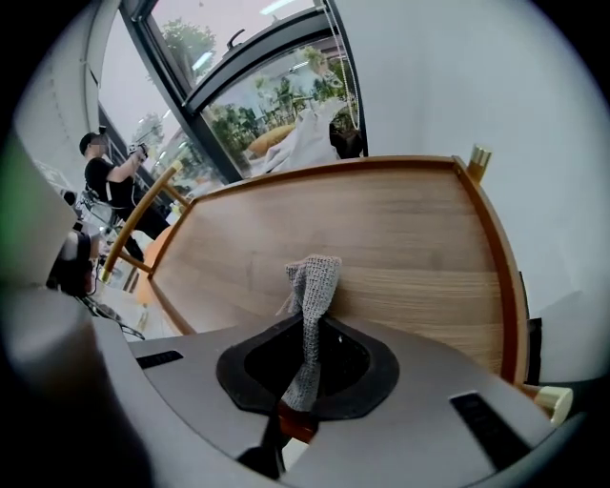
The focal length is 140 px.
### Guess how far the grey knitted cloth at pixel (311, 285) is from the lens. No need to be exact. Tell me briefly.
It's 4 in away.

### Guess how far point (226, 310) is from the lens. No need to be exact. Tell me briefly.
It's 6 in away.

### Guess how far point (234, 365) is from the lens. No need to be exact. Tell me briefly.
It's 2 in away.

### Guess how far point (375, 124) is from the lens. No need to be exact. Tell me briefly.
It's 10 in away.

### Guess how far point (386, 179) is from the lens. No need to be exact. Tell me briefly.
It's 6 in away.

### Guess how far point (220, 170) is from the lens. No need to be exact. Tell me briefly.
It's 31 in away.

